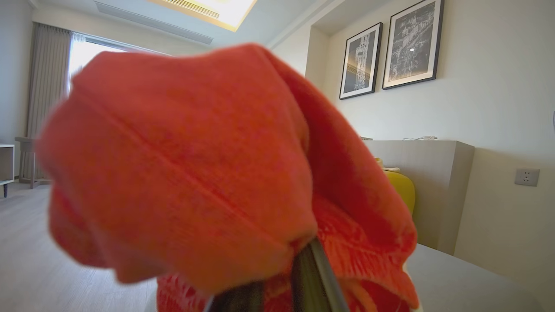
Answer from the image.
camera range to the point at <162, 47> - 3.2 metres
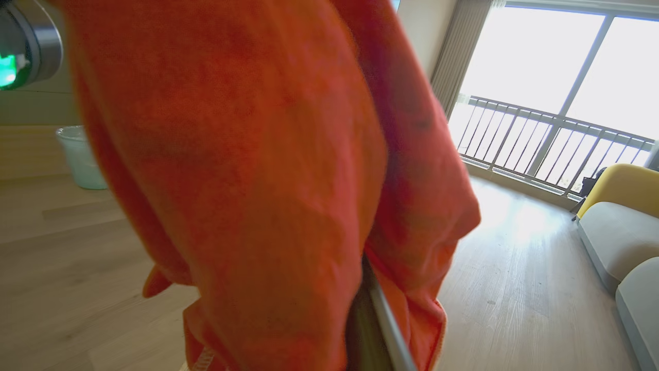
camera range to the point at <89, 269> - 0.7 metres
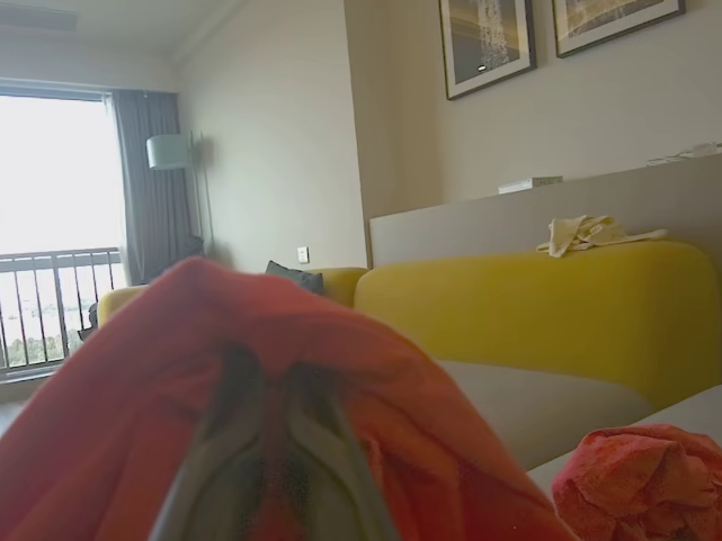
camera range to the point at <437, 86> - 2.5 metres
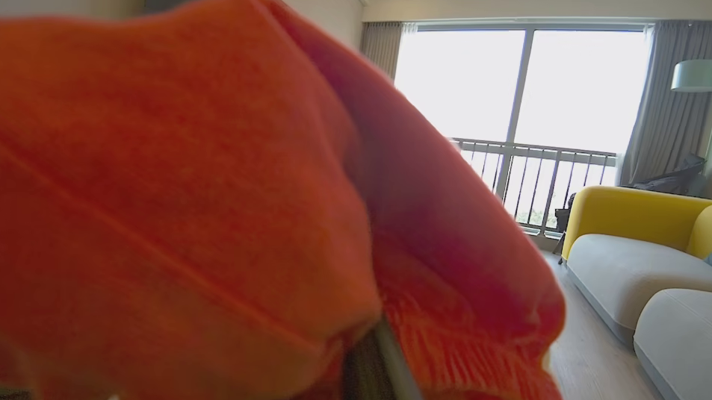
camera range to the point at <661, 151> - 3.1 metres
